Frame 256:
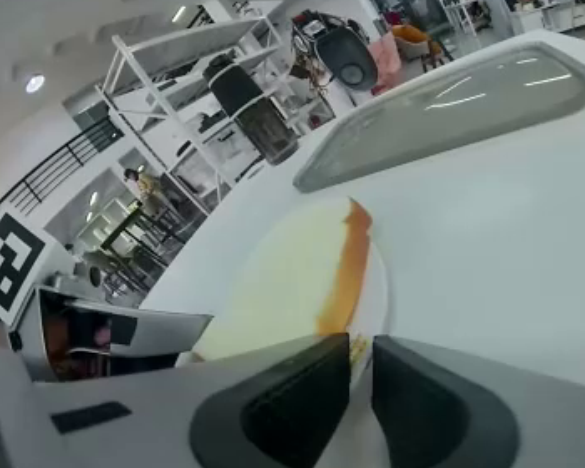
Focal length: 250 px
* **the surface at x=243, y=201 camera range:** 0.53 m.
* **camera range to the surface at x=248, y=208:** 0.47 m.
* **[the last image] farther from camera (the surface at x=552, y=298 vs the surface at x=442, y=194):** The surface at x=442, y=194.
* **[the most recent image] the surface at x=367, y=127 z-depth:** 0.36 m.
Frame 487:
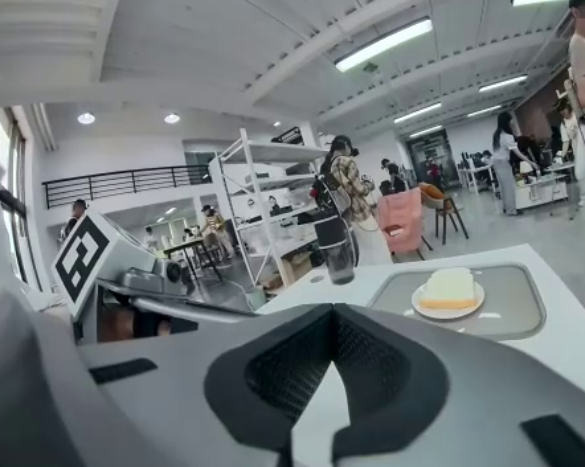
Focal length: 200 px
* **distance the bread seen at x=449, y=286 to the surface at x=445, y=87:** 5.32 m.
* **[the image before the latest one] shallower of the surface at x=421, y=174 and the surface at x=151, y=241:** The surface at x=421, y=174.
